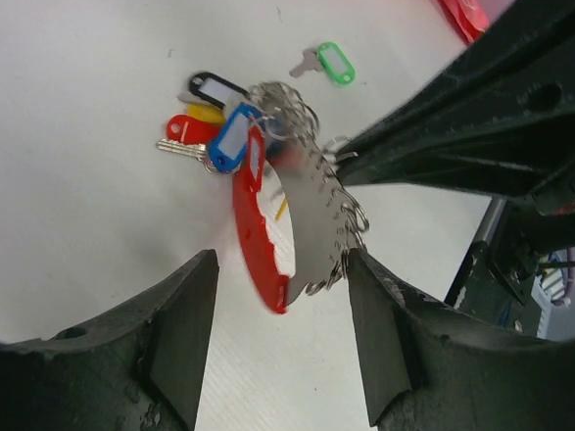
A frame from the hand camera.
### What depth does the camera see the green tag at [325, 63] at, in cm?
Roughly 36.4 cm.

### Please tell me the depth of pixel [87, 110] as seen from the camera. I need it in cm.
Roughly 22.8 cm.

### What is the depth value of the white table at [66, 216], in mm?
Roughly 203 mm.

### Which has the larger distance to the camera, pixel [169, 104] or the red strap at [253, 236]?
Pixel [169, 104].

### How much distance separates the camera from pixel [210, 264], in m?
Roughly 0.134 m.

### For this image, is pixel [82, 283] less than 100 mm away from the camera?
No.

